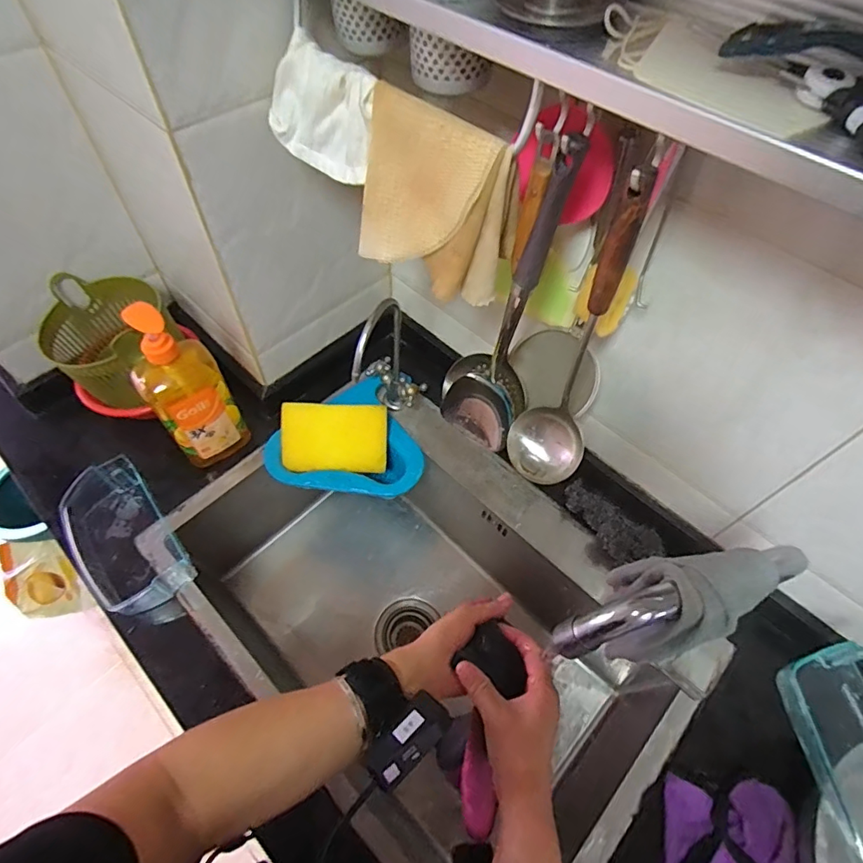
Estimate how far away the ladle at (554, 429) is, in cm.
47.6
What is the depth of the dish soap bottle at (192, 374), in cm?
65.6
